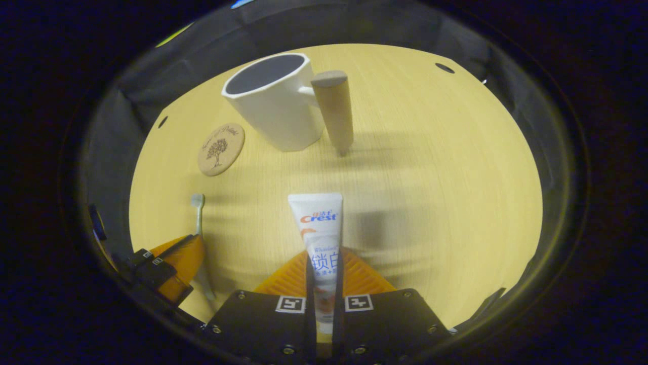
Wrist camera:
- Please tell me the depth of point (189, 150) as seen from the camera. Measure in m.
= 0.196
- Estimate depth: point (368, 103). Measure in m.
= 0.177
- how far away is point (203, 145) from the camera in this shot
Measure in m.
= 0.184
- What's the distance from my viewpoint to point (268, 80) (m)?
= 0.118
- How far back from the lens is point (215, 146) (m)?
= 0.178
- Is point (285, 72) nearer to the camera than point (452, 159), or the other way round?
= point (285, 72)
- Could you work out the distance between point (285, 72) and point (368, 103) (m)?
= 0.113
